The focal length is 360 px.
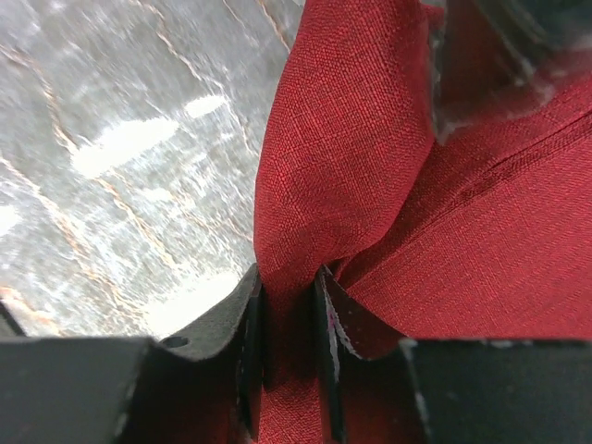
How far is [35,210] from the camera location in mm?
149

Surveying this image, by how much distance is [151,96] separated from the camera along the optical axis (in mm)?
142

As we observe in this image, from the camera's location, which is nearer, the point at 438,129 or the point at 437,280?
the point at 438,129

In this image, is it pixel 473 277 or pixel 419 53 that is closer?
pixel 419 53

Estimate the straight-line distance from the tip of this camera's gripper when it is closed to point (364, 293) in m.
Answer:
0.033

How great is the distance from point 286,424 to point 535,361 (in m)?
0.122

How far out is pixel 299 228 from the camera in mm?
119

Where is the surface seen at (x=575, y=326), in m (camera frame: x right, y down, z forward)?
(0.130, 0.048, 0.165)

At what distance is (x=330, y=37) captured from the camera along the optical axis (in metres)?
0.110

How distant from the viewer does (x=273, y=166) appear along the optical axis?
0.120m

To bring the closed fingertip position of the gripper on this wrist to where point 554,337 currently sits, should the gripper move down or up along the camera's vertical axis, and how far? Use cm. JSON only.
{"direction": "down", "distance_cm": 3.2}

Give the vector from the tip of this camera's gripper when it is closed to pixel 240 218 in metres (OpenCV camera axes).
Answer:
(-0.020, -0.023, 0.003)

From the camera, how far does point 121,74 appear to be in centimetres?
14.0

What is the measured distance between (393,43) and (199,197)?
0.092 metres

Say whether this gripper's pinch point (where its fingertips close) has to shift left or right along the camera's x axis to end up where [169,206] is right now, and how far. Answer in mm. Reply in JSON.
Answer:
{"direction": "left", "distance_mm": 50}

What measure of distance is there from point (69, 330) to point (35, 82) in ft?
0.345

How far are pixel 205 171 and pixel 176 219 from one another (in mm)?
24

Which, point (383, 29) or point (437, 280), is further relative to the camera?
point (437, 280)

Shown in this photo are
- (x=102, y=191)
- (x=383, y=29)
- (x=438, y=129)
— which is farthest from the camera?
(x=102, y=191)

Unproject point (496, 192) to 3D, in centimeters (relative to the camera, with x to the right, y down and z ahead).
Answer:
(8.3, -1.2, 14.8)

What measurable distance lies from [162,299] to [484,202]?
0.470 ft

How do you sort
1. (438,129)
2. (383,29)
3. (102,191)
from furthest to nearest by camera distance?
(102,191), (438,129), (383,29)

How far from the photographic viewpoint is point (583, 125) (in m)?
0.142

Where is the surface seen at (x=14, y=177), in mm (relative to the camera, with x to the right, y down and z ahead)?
(-115, -19, 147)

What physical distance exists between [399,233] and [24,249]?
0.521 feet

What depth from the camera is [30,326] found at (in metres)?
0.159

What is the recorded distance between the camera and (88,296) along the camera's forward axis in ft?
0.516
